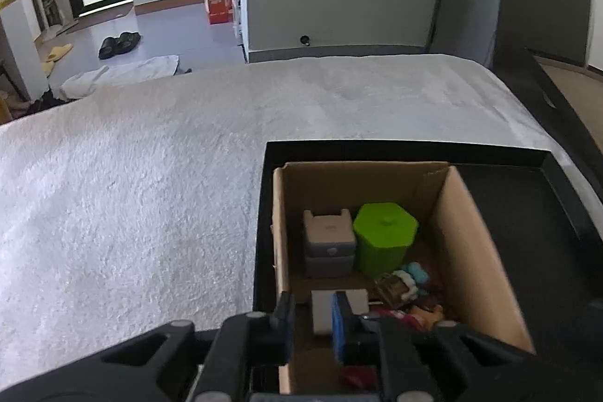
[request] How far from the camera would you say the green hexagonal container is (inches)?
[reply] 10.7
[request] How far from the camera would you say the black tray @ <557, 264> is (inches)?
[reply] 12.6
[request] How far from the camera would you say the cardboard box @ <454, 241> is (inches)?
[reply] 10.3
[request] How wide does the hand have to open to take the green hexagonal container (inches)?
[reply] 1.8
